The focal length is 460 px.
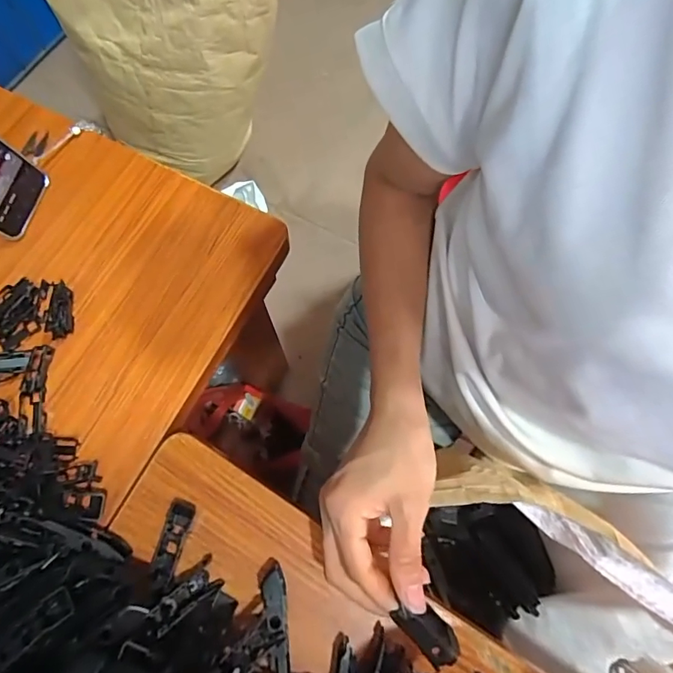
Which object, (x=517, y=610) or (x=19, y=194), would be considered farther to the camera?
(x=517, y=610)

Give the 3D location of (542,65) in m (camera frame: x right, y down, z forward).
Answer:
(0.076, -0.103, 0.169)

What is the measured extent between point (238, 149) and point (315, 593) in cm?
88.7

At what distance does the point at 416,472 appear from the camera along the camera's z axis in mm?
305

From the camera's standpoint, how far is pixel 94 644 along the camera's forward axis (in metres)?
0.296

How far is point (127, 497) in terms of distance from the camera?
1.174 ft

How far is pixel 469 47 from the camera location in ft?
0.653

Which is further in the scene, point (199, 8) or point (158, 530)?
point (199, 8)

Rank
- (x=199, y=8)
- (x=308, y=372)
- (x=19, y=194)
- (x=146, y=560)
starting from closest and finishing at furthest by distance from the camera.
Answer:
(x=146, y=560) → (x=19, y=194) → (x=199, y=8) → (x=308, y=372)

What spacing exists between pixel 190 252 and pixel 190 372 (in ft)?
0.371

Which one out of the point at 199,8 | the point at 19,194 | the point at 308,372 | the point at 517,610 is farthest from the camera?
the point at 308,372

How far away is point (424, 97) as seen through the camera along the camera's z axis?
0.235 metres

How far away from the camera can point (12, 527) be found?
31.8 cm

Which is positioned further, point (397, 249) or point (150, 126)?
point (150, 126)

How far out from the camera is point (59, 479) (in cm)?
34.8

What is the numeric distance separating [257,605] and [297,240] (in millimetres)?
781

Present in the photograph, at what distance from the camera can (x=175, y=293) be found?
15.71 inches

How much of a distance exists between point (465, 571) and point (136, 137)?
881 mm

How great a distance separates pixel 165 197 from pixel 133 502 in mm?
272

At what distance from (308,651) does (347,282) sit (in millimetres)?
769

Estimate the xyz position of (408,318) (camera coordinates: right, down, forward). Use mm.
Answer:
(50, -17, 355)

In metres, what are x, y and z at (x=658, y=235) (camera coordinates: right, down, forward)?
(0.113, -0.039, 0.179)

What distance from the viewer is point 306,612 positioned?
0.350 m
